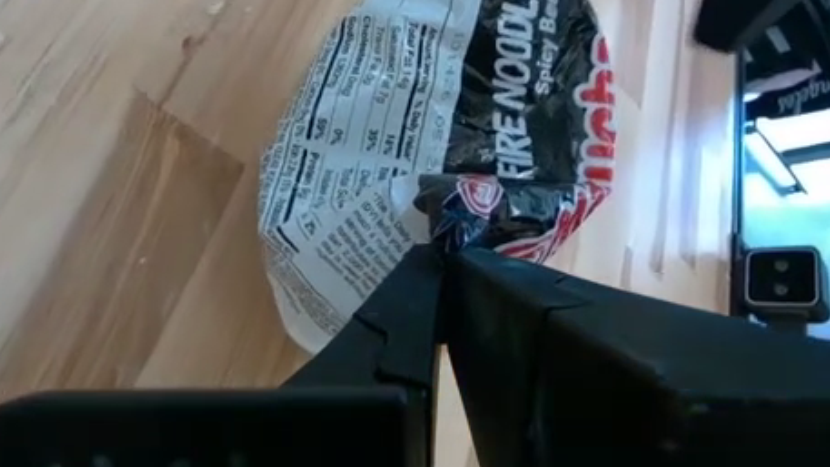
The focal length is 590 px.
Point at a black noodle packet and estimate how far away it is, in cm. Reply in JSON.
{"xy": [442, 146], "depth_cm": 12.6}
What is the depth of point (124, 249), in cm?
15.8
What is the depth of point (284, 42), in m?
0.209
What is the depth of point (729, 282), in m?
0.431
